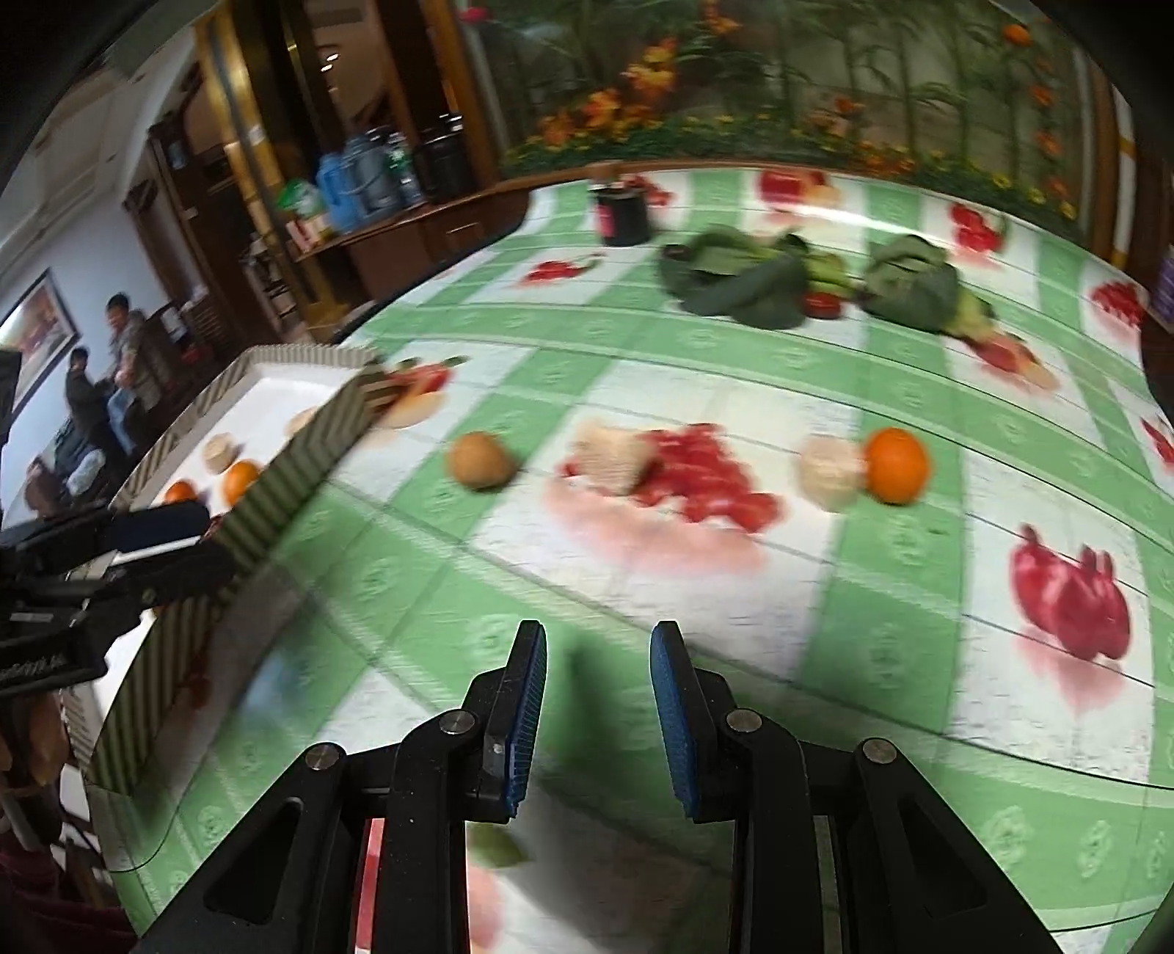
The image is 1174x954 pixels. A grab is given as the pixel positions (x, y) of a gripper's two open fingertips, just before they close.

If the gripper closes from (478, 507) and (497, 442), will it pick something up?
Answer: Yes

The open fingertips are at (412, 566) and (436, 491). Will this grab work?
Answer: No

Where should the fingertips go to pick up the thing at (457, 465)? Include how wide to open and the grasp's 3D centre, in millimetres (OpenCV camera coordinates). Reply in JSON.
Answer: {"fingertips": [[465, 522], [497, 432]], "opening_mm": 57, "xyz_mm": [-49, -22, 200]}

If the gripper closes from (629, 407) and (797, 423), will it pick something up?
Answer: No

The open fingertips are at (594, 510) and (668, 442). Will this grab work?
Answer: Yes

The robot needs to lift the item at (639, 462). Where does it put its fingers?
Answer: [[531, 462], [712, 478]]

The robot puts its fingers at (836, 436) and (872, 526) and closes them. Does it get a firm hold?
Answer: Yes

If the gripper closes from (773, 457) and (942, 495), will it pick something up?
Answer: Yes

